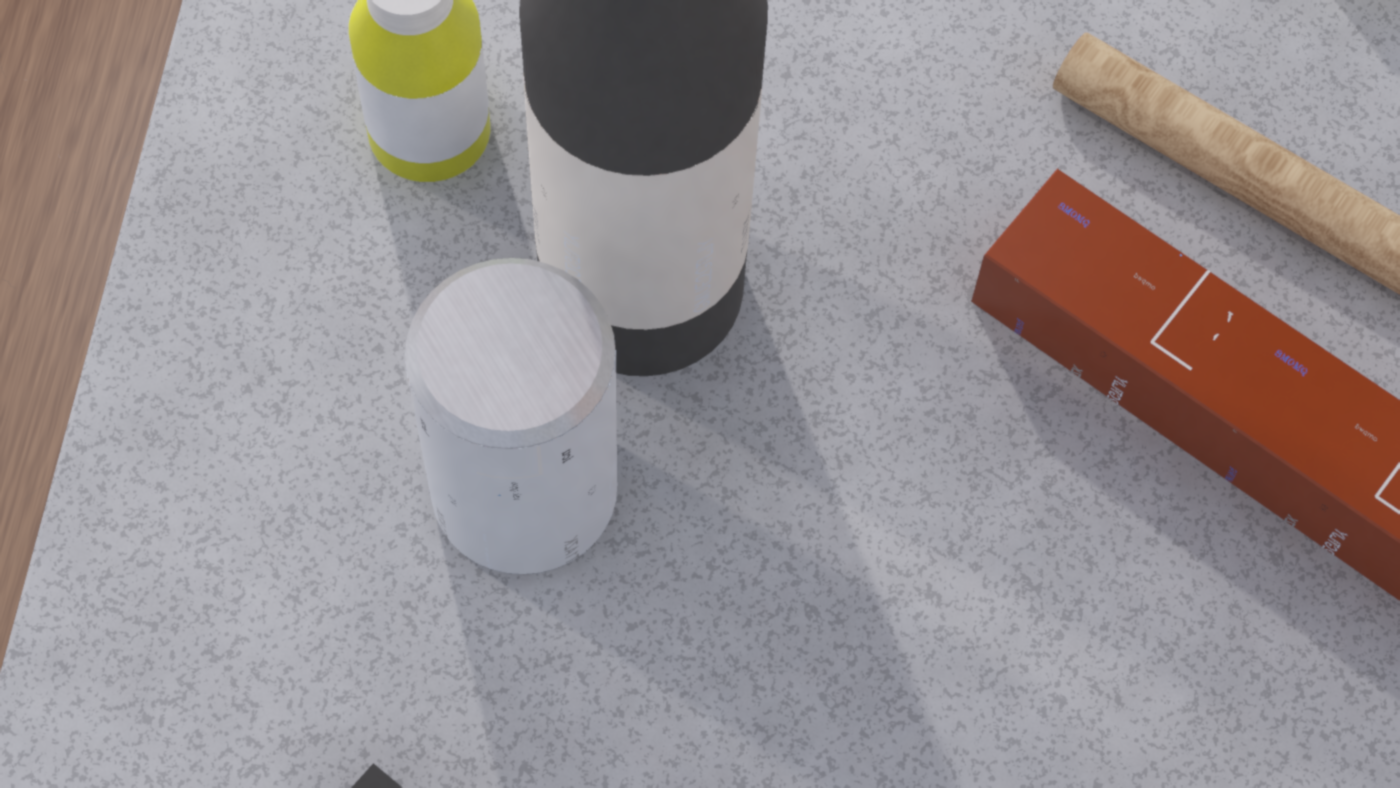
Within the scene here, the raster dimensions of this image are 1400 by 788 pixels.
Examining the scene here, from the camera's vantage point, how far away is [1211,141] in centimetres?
94.4

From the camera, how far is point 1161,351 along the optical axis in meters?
0.891

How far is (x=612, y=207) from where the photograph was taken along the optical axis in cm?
81.0

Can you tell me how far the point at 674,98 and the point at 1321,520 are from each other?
11.61 inches

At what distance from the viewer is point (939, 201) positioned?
3.144 ft

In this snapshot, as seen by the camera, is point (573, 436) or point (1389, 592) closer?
point (573, 436)

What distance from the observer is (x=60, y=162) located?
6.449 ft

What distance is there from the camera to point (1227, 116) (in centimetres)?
95.0

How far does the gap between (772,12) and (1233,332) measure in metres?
0.226

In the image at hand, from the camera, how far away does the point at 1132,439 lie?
920 millimetres

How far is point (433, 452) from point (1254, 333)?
295 millimetres

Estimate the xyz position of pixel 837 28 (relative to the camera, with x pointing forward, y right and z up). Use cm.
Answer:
(98.9, 5.4, 14.3)

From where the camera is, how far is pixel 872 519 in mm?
905

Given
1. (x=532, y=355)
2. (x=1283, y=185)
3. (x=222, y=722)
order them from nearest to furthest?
(x=532, y=355) < (x=222, y=722) < (x=1283, y=185)

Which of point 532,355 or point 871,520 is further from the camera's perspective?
point 871,520

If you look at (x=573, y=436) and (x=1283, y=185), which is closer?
(x=573, y=436)

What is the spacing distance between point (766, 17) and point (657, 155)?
0.054 metres

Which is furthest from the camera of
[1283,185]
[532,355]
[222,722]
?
[1283,185]

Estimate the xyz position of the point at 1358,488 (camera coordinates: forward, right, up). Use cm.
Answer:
(87.2, 22.7, -3.3)

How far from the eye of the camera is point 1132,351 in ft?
2.924

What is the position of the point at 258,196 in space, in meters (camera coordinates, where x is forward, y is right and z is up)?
(0.952, -0.166, 0.074)

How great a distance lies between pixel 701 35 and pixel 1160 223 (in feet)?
0.914

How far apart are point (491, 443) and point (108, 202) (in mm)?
1243
